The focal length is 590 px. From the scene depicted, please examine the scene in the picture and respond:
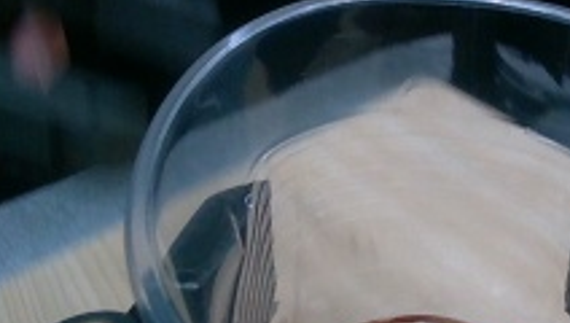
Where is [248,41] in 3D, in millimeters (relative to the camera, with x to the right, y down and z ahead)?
(-8, -29, 147)

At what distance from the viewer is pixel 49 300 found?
0.435 metres

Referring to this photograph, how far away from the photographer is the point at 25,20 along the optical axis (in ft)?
0.669

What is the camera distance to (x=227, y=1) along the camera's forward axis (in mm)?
1332

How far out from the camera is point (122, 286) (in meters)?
0.432

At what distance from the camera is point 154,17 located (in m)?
0.210

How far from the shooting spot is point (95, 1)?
20.5 cm

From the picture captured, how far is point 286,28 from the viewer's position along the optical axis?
15.7 cm

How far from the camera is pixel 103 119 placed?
148 mm

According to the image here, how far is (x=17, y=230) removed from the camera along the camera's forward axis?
1.415 m
